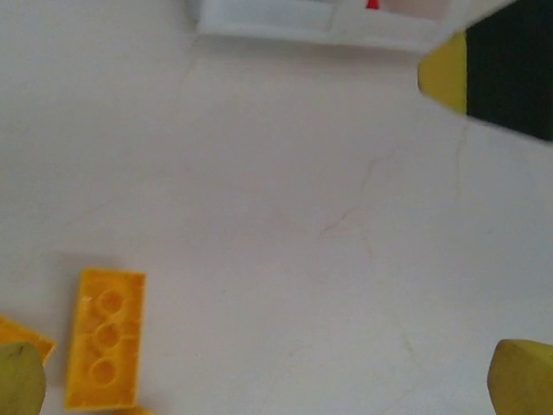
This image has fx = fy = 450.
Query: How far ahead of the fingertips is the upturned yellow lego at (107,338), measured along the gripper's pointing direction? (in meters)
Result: That'd be 0.094 m.
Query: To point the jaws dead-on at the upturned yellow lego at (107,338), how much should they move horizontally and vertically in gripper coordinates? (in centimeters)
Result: You'd move 7.5 cm left and 8.2 cm down.
